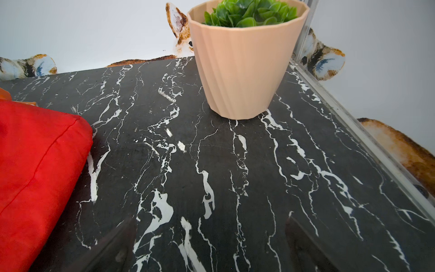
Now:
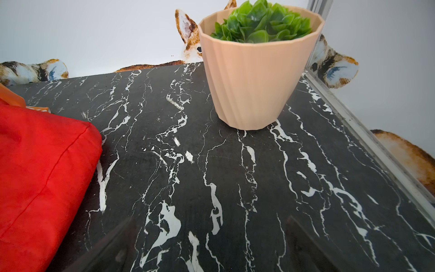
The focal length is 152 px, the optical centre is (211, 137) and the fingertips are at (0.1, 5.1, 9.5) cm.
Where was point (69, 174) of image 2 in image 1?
[58, 165]
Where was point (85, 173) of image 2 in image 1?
[75, 165]
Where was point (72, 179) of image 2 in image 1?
[61, 170]
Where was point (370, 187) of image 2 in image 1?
[356, 169]
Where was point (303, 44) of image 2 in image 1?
[289, 29]
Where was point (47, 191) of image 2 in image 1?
[35, 183]
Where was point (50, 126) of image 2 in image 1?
[38, 119]
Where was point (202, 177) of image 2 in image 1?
[194, 165]
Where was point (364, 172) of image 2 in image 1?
[350, 156]
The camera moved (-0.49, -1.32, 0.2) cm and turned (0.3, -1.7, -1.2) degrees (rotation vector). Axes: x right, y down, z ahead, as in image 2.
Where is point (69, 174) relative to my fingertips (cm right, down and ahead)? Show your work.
Same point in image 1: (58, 165)
Lens distortion: small
Without the rotation = (58, 165) rotated by (-0.3, 1.7, 1.2) degrees = (66, 162)
Parallax in y = 162 − 174 = -12 px
Pixels from centre = 162 − 137 = 25 px
Depth = (focal length × move down − pixels from centre × move ahead) / parallax = (152 × (-1.32) − 25 × 0.2) / (-12) = (-200.64 − 5) / (-12) = -205.64 / (-12) = 17.1 cm
Right of the camera ≈ -16.0 cm
Down from the camera ≈ 3.9 cm
Offset = (right, down, depth) − fingertips = (-16.0, 3.9, 17.1) − (0.1, 5.1, 9.5) = (-16.1, -1.2, 7.6) cm
Is that point where the fingertips would close? no
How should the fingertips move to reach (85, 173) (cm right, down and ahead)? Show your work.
Same point in image 1: (75, 165)
Lens distortion: small
Without the rotation = (75, 165) rotated by (-0.3, 1.7, 1.2) degrees = (82, 162)
Parallax in y = 162 − 173 = -11 px
Pixels from centre = 162 − 137 = 25 px
Depth = (focal length × move down − pixels from centre × move ahead) / parallax = (152 × (-1.32) − 25 × 0.2) / (-11) = (-200.64 − 5) / (-11) = -205.64 / (-11) = 18.7 cm
Right of the camera ≈ -15.5 cm
Down from the camera ≈ 4.1 cm
Offset = (right, down, depth) − fingertips = (-15.5, 4.1, 18.7) − (0.1, 5.1, 9.5) = (-15.6, -1.0, 9.2) cm
Is that point where the fingertips would close? no
